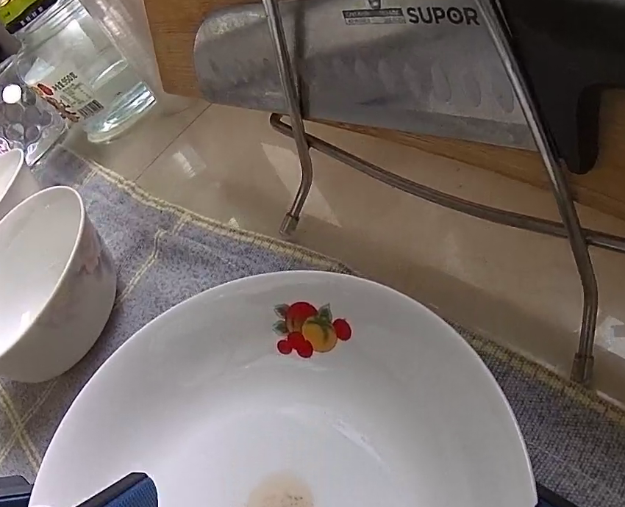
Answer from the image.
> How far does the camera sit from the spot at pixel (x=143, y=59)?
37.1 centimeters
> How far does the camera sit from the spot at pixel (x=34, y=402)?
26.4 centimeters
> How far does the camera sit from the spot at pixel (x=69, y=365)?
25.4 centimeters
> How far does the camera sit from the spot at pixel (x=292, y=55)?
18.4 centimeters
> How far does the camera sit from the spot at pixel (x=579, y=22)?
9.5 centimeters
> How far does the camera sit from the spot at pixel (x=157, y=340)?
20.4 centimeters
